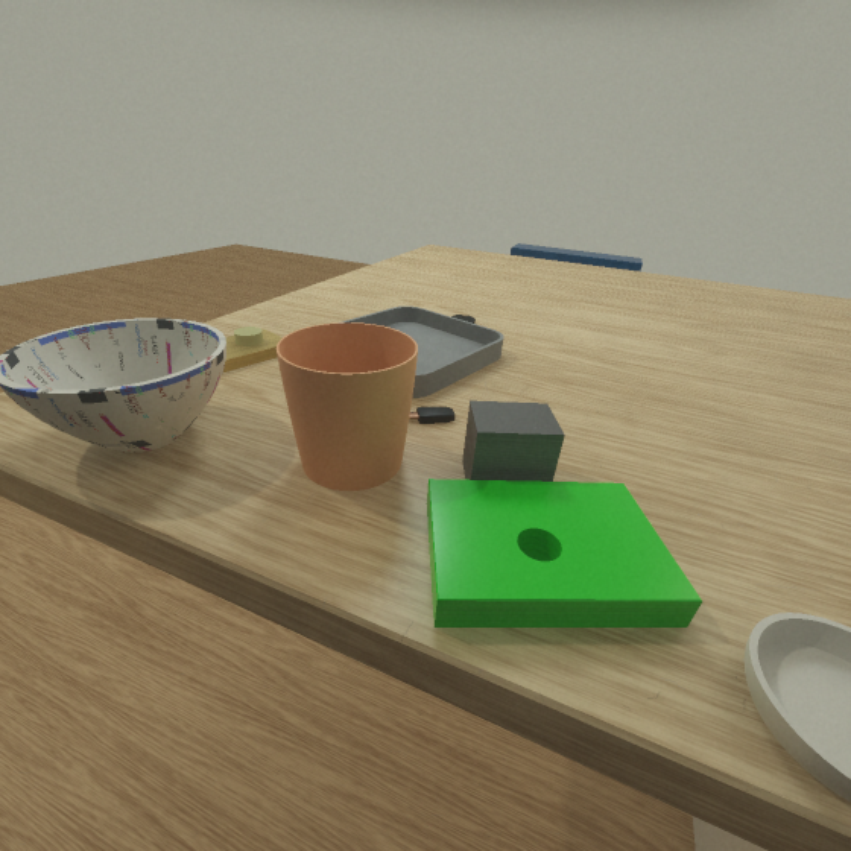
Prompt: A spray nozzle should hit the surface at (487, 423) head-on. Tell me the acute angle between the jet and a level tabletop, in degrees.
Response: 90°

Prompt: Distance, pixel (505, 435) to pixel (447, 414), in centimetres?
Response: 8.8 centimetres

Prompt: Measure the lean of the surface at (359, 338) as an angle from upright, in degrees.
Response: 3°

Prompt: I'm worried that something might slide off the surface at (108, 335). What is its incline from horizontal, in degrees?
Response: 77°

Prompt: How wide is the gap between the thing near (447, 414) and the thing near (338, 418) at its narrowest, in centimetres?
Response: 2.6 centimetres

